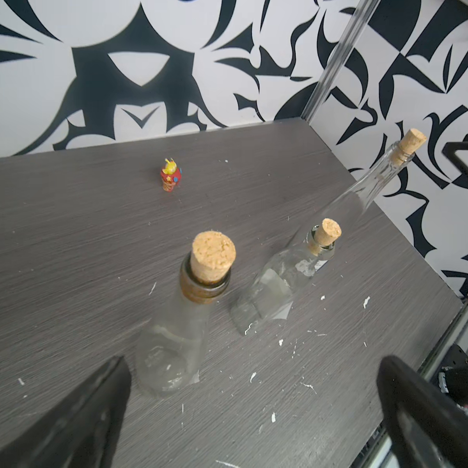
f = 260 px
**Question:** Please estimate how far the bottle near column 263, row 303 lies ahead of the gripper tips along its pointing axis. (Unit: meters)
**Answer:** About 0.213 meters

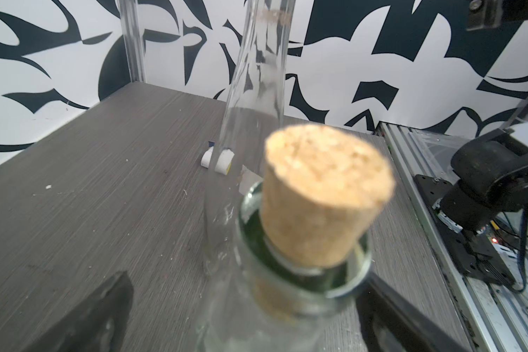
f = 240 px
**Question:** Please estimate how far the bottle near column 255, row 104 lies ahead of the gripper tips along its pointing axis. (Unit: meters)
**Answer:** About 0.098 meters

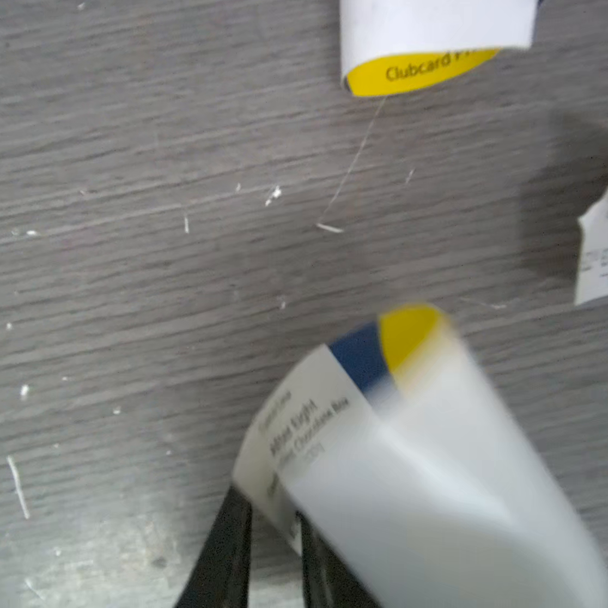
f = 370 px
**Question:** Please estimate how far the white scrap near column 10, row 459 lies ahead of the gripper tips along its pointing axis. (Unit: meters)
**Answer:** About 0.006 meters

